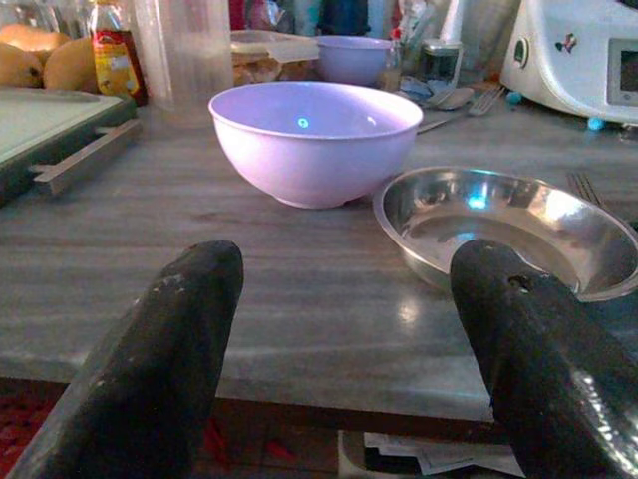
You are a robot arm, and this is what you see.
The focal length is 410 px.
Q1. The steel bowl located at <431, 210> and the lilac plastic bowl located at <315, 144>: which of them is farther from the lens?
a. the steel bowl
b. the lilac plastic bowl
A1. a. the steel bowl

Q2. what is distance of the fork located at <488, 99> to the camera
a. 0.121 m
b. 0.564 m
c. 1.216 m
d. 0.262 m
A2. b. 0.564 m

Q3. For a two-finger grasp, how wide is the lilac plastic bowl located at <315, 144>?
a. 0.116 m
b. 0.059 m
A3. a. 0.116 m

